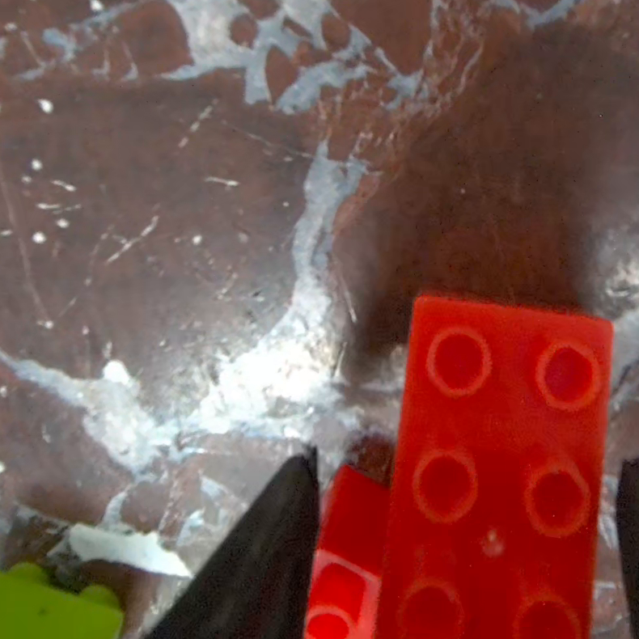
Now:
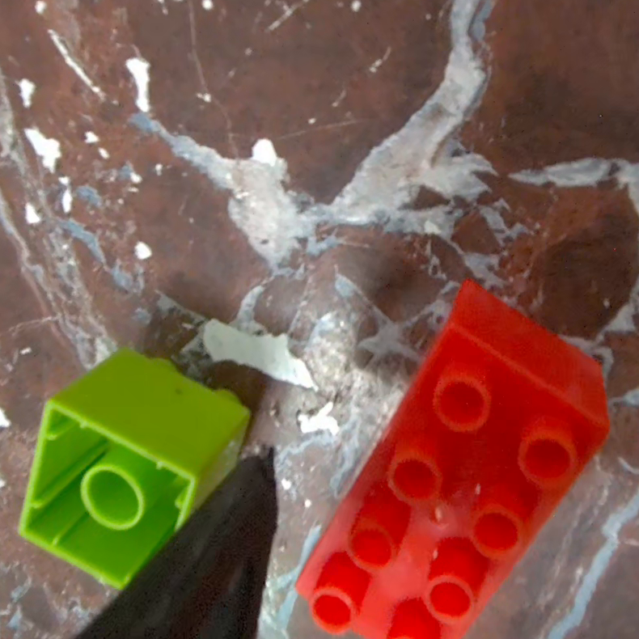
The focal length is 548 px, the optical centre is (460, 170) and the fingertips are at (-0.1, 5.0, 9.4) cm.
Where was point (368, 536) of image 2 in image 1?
out of view
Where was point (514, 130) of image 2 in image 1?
[363, 347]
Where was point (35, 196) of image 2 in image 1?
out of view
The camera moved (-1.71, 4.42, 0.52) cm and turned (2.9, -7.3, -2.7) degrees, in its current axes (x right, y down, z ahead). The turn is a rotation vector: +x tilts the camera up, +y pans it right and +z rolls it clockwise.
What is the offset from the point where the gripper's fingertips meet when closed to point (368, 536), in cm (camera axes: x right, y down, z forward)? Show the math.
Match in image 1: out of view, so can't triangulate
Depth by eye ≈ 9.8 cm
Right of the camera ≈ -1.6 cm
Down from the camera ≈ 6.1 cm
From the fingertips = (right, down, depth) - fingertips = (-1.6, 6.1, 9.8) - (-0.1, 5.0, 9.4) = (-1.5, 1.1, 0.4) cm
Between the fingers? maybe
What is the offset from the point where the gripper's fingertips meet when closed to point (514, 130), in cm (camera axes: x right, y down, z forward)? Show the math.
Match in image 1: (363, 347)
Lens distortion: small
Corrected for the turn = (363, 347) rotated by (-2.9, 7.3, 2.7) degrees = (424, 372)
Parallax in y = 372 - 130 = 242 px
Pixels from centre = 372 - 170 = 202 px
Depth = (focal length · move down - pixels from centre · move ahead) / parallax = (548 · 4.42 - 202 · 0.52) / 242 = (2422.16 - 105.04) / 242 = 2317.12 / 242 = 9.6 cm
Right of the camera = (x - centre x) · depth / focal length = (514 - 460) · 9.6 / 548 = 0.9 cm
Down from the camera = (y - centre y) · depth / focal length = (130 - 170) · 9.6 / 548 = -0.7 cm
From the fingertips = (right, down, depth) - fingertips = (0.9, -0.7, 9.6) - (-0.1, 5.0, 9.4) = (1.0, -5.7, 0.2) cm
Between the fingers? no
